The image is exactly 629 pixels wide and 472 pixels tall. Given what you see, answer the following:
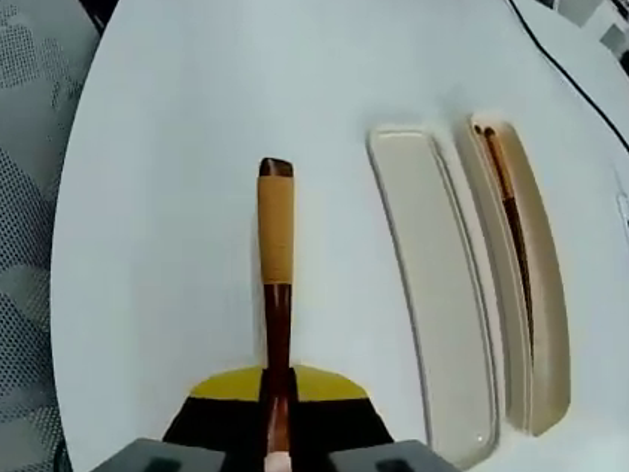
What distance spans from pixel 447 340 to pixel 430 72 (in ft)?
0.719

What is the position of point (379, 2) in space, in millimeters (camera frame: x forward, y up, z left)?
(269, 251, -81)

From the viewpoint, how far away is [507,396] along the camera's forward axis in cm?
17.0

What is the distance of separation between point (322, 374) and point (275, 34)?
0.256 meters

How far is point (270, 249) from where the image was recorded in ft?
0.424

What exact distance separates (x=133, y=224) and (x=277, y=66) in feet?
0.518

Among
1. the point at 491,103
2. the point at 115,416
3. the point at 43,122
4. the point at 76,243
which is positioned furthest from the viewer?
the point at 491,103

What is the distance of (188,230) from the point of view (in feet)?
0.564

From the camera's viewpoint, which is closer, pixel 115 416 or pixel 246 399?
pixel 246 399

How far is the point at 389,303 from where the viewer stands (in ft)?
0.584

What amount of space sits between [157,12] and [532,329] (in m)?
0.423

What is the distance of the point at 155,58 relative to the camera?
206mm

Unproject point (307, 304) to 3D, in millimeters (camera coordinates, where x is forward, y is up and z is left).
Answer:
(171, -38, 3)

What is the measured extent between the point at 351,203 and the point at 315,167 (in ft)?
0.104

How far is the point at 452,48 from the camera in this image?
0.262 m

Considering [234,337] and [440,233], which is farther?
[440,233]

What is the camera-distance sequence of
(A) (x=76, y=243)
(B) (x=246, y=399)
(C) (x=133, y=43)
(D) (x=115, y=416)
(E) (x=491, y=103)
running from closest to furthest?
1. (B) (x=246, y=399)
2. (D) (x=115, y=416)
3. (A) (x=76, y=243)
4. (C) (x=133, y=43)
5. (E) (x=491, y=103)

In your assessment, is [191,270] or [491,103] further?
[491,103]

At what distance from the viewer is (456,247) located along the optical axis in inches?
7.65

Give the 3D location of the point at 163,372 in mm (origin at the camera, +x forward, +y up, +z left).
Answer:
(147, -77, 80)

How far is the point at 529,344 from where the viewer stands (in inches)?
6.52

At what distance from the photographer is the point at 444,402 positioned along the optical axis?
16.5cm

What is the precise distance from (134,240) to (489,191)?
0.761 feet
